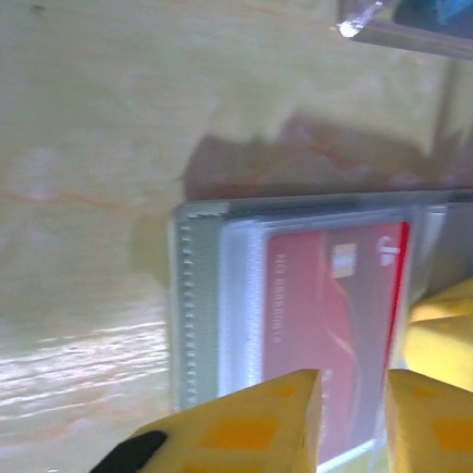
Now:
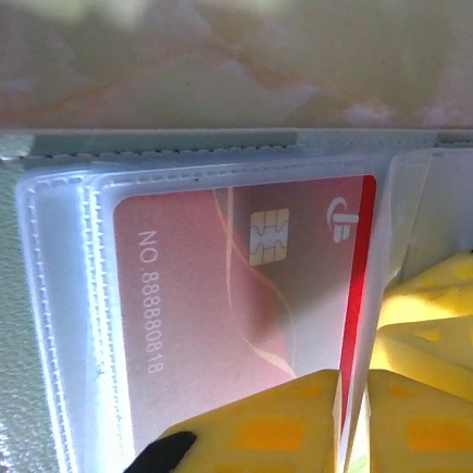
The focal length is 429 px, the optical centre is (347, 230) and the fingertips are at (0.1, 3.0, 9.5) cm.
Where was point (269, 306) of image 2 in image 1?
[341, 305]
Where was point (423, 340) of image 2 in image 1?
[439, 328]
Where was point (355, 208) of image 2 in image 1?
[395, 243]
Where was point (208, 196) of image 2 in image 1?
[312, 235]
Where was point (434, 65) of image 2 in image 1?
[447, 147]
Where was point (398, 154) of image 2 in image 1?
[424, 207]
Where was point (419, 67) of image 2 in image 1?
[437, 150]
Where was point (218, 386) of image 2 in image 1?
[310, 355]
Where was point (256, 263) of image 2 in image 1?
[336, 277]
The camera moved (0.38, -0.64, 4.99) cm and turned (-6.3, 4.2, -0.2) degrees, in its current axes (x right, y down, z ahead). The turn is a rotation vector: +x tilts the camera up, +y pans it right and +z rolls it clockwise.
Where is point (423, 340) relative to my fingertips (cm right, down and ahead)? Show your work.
Same point in image 1: (439, 328)
Lens distortion: small
Without the rotation = (439, 328) rotated by (6.3, -4.2, 0.2) degrees = (405, 279)
Shift in y = 279 - 340 = -61 px
Pixels from centre = 279 - 230 = 49 px
Depth = (focal length * move down - pixels from centre * move ahead) / shift = (429 * (-0.64) - 49 * 4.99) / (-61) = (-274.56 - 244.51) / (-61) = -519.07 / (-61) = 8.5 cm
Right of the camera = (x - centre x) * depth / focal length = (423 - 347) * 8.5 / 429 = 1.5 cm
Down from the camera = (y - centre y) * depth / focal length = (340 - 230) * 8.5 / 429 = 2.2 cm
Offset = (right, down, depth) - fingertips = (1.5, 2.2, 8.5) - (0.1, 3.0, 9.5) = (1.4, -0.8, -1.0) cm
Would closing now pinch that exact spot? maybe
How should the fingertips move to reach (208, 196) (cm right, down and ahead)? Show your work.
Same point in image 1: (312, 235)
Lens distortion: small
Without the rotation = (312, 235) rotated by (6.3, -4.2, 0.2) degrees = (280, 187)
Shift in x = 280 - 208 = 72 px
Pixels from centre = 280 - 347 = -67 px
Depth = (focal length * move right - pixels from centre * move ahead) / shift = (429 * 0.38 - (-67) * 4.99) / 72 = (163.02 - (-334.33)) / 72 = 497.35 / 72 = 6.9 cm
Right of the camera = (x - centre x) * depth / focal length = (208 - 347) * 6.9 / 429 = -2.2 cm
Down from the camera = (y - centre y) * depth / focal length = (196 - 230) * 6.9 / 429 = -0.5 cm
Offset = (right, down, depth) - fingertips = (-2.2, -0.5, 6.9) - (0.1, 3.0, 9.5) = (-2.3, -3.5, -2.6) cm
Would closing now pinch that exact spot? no
